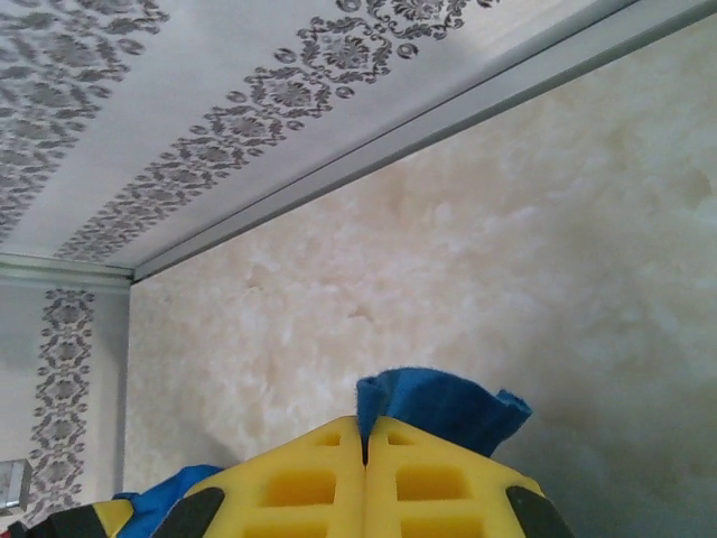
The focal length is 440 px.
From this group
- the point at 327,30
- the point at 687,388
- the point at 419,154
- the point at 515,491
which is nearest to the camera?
the point at 515,491

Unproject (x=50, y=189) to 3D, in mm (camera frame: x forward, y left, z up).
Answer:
(460, 325, 88)

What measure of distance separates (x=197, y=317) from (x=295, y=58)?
0.352 m

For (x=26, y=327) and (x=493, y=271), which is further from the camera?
(x=26, y=327)

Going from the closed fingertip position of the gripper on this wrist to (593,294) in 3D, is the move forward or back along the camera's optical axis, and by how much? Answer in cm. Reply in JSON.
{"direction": "forward", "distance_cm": 14.3}

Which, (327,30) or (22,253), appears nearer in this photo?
(327,30)

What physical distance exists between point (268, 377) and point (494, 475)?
0.384 meters

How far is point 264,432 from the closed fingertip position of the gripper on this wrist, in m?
0.360

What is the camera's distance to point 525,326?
0.260 metres

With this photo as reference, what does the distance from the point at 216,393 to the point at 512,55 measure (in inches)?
16.99

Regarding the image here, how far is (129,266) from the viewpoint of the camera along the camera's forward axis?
739 millimetres

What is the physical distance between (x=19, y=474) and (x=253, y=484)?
48.8cm

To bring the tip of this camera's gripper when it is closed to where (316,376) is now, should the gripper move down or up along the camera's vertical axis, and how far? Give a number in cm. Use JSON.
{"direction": "down", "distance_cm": 5.3}

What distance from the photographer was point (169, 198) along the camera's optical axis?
49.7 cm

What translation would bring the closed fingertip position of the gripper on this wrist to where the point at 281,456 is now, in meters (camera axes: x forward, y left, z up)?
(-0.020, 0.013, 0.005)

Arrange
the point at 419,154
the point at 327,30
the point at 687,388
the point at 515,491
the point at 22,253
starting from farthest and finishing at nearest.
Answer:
the point at 22,253
the point at 419,154
the point at 327,30
the point at 687,388
the point at 515,491

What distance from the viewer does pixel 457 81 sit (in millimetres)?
310

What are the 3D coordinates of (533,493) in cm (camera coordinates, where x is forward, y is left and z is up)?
(6.2, -2.5, -3.1)

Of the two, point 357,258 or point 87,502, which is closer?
point 357,258

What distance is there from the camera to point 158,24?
0.260m

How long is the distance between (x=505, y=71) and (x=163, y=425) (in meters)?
0.566

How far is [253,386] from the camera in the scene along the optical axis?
444mm

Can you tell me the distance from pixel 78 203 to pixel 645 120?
541 millimetres

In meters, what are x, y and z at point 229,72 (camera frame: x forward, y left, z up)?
(0.304, 0.090, 0.140)

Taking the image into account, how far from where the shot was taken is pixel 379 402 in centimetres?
8.2

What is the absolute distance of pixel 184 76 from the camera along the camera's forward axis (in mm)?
306

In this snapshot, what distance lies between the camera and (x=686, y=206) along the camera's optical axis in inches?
8.33
